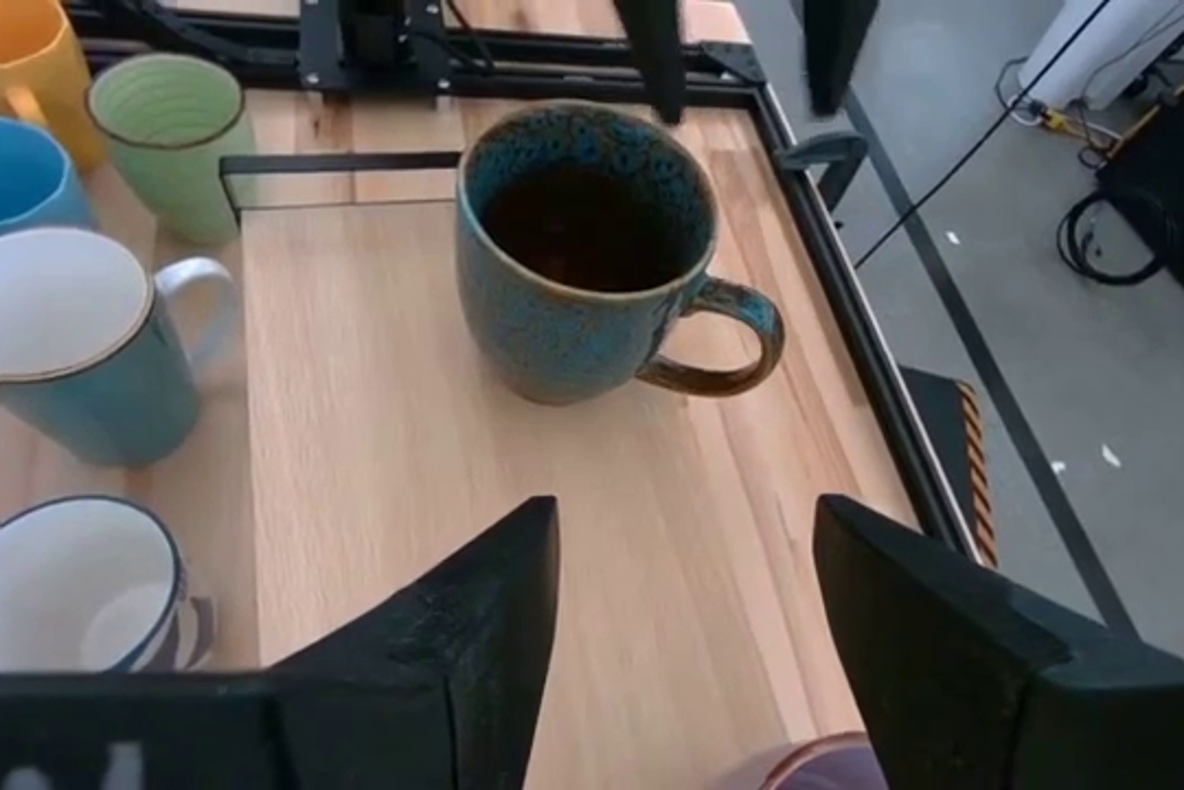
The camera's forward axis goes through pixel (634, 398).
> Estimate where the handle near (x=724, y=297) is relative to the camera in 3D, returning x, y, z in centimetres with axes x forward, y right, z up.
[27.5, 3.6, 4.0]
